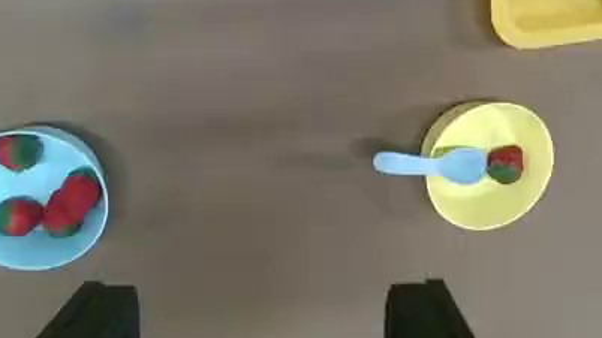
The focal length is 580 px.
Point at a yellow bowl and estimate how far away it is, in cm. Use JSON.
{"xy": [487, 205], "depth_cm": 53.0}
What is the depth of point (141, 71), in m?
0.477
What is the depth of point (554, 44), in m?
0.496
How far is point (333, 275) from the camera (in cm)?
56.5
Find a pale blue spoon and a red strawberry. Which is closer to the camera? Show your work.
Pale blue spoon: at (460, 165), depth ~ 52.0 cm
Red strawberry: at (18, 216), depth ~ 46.1 cm
Comparison: 46.1 < 52.0
Answer: red strawberry
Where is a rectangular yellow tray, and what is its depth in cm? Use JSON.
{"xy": [544, 0], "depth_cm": 51.3}
